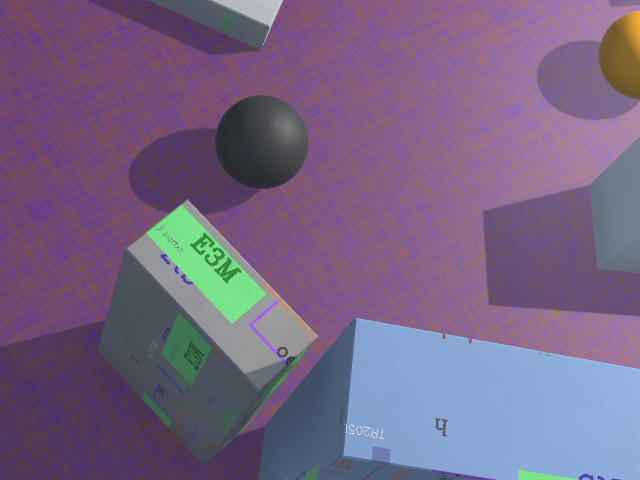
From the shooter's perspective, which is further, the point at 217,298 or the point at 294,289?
the point at 294,289

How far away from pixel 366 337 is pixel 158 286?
0.328ft

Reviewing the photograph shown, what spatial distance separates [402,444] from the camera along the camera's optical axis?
530 mm

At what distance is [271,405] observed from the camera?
73.1cm

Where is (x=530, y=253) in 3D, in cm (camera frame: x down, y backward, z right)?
(0.9, -81.0, 13.5)

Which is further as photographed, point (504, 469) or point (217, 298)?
point (217, 298)

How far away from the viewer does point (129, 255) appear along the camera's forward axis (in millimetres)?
575

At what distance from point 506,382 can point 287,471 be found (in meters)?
0.14

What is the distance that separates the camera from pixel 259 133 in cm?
73.3

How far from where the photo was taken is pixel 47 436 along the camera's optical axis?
69.4 centimetres

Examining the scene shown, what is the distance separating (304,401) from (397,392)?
9.5cm

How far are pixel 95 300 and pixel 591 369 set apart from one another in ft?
0.99

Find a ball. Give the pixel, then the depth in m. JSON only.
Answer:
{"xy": [261, 142], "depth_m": 0.733}

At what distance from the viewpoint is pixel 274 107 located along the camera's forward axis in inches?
29.23

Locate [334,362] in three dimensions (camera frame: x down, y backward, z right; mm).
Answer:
(55, -570, 7)

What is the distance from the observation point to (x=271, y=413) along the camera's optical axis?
730 millimetres

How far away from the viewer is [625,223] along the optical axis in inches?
30.86

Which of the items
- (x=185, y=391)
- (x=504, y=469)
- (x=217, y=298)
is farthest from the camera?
(x=185, y=391)
